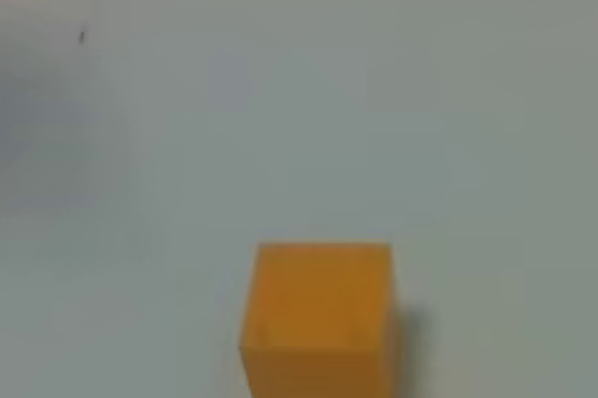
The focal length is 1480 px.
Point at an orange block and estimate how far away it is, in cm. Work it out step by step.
Pixel: (321, 335)
Opposite edges: (242, 336), (397, 336)
Apparent span = 397 - 242 = 155 px
Actual span: about 4.4 cm
Distance = focal length * actual span / apparent span = 1480 * 4.4 / 155 = 42.0 cm
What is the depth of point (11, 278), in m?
0.491
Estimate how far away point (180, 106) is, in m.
0.539
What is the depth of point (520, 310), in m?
0.463
